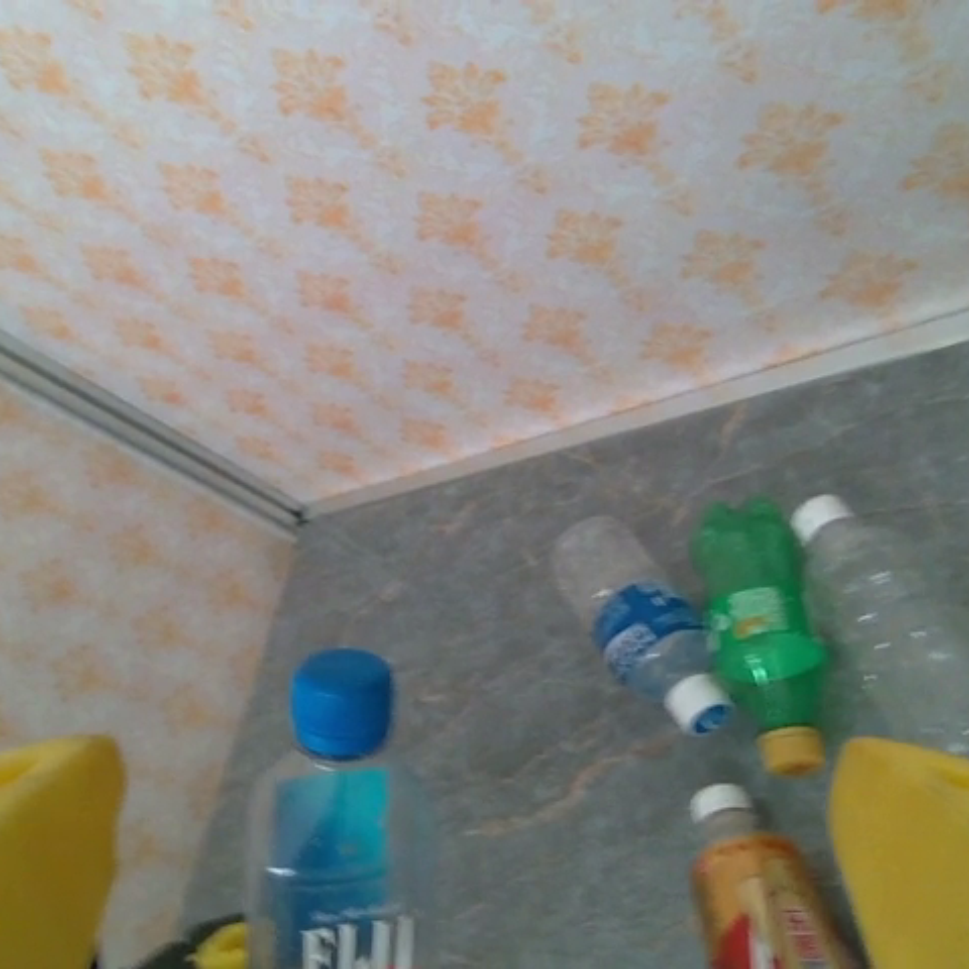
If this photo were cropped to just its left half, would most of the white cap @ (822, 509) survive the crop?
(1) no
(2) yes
1
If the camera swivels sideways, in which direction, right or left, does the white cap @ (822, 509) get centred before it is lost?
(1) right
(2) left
1
